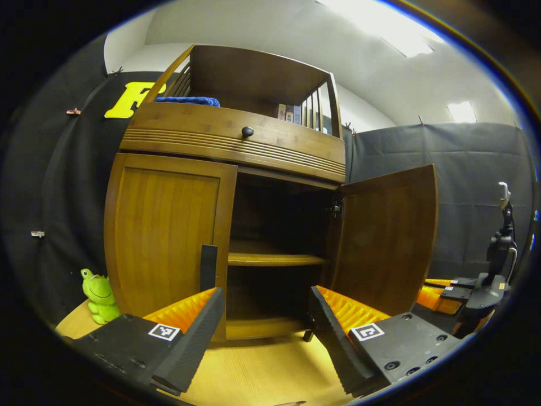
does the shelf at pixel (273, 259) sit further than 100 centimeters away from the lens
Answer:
no
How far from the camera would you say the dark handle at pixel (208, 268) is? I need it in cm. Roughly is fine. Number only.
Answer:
31
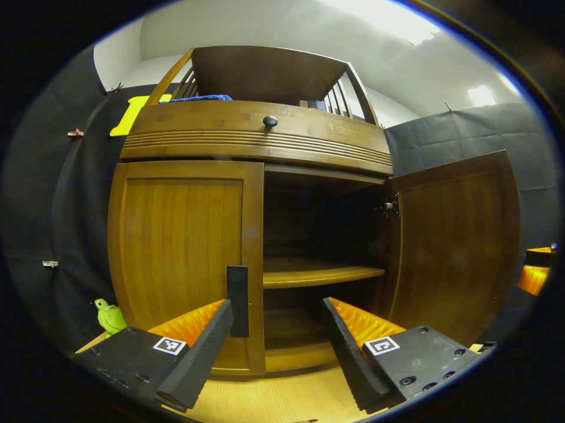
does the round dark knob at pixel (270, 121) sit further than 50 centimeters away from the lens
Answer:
no
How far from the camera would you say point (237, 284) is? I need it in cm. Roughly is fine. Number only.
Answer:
25
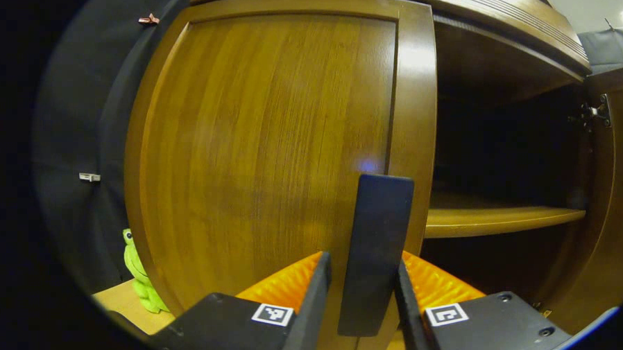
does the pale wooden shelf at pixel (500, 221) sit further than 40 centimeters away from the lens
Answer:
no
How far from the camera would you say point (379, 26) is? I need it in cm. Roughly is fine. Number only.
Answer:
13
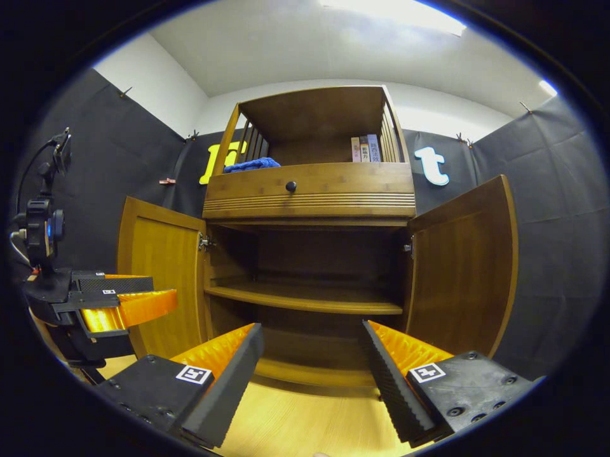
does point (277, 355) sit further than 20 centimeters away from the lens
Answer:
yes
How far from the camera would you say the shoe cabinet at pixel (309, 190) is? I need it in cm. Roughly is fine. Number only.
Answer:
48
